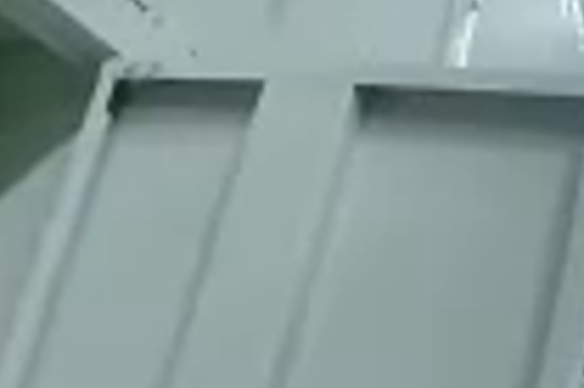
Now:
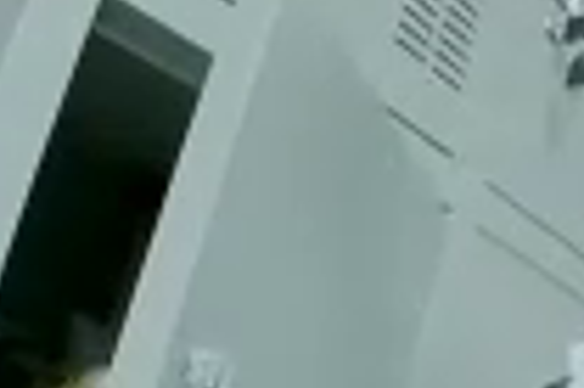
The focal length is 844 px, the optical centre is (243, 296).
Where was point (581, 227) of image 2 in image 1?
[297, 111]
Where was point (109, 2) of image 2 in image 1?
out of view
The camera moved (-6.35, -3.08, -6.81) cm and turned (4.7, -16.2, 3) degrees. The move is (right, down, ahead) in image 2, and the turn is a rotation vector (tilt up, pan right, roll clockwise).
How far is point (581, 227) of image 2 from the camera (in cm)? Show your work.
In image 1: (297, 111)
Lens distortion: too large to triangulate
Depth: about 61.4 cm
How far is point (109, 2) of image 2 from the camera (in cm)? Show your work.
In image 1: out of view, so can't triangulate
Depth: about 37.5 cm
